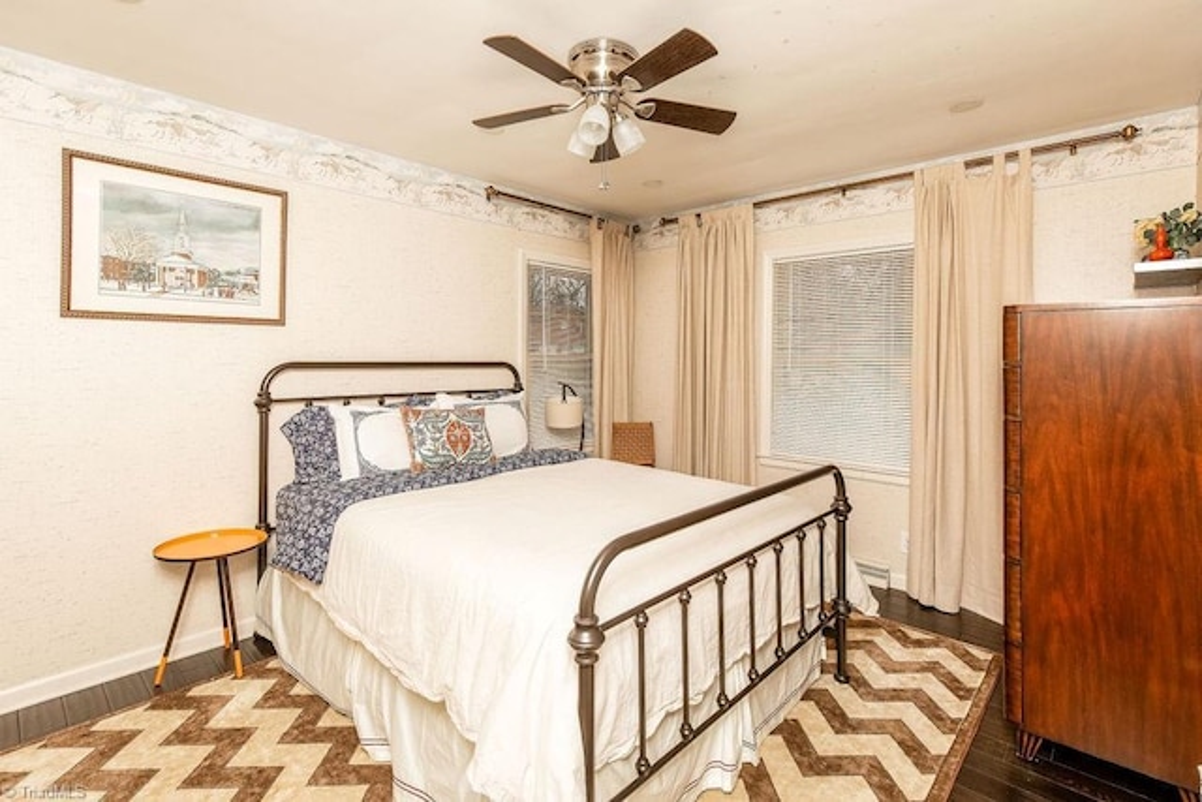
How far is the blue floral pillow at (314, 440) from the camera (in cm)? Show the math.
Endpoints: (305, 406), (315, 482)
Actual size ≈ 36.6 cm
Apparent size = √((315 − 305)² + (482 − 406)²) = 77 px
Focal length ≈ 600 px
Distance from the camera = focal length × actual size / apparent size = 600 × 36.6 / 77 = 285.2 cm
